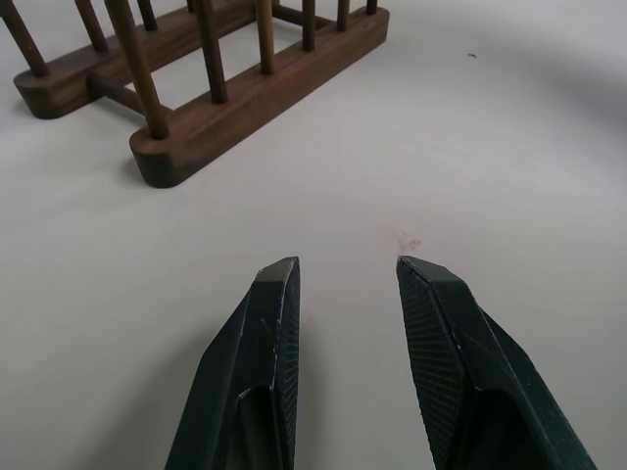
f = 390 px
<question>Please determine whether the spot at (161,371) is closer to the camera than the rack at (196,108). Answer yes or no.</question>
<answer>yes</answer>
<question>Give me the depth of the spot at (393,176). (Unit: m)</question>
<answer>I'd estimate 0.183 m.</answer>
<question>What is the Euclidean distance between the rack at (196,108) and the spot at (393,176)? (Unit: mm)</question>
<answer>About 103 mm.</answer>
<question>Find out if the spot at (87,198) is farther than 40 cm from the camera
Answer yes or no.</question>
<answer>no</answer>
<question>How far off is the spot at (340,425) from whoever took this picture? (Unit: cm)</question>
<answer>Its depth is about 10.4 cm.</answer>
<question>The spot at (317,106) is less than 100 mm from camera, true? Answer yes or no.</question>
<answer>no</answer>
